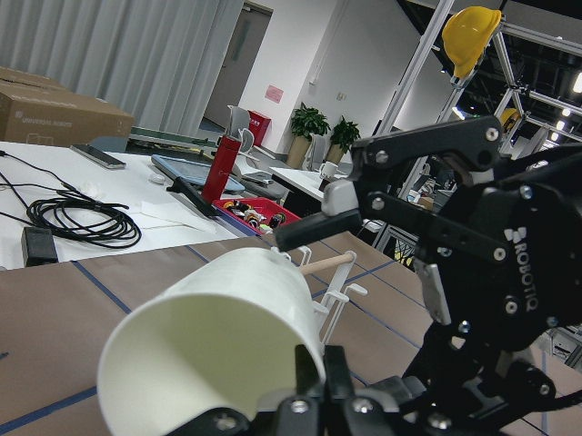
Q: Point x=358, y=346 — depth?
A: Somewhere near 77.4 centimeters.
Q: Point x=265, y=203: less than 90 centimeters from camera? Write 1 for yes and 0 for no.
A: 0
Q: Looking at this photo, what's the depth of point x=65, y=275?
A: Depth: 61.1 centimeters.
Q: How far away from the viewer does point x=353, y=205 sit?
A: About 17.9 centimeters.
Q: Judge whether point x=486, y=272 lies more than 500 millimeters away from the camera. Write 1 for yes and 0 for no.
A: 0
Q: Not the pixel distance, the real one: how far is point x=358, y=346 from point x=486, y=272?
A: ~61.9 centimeters
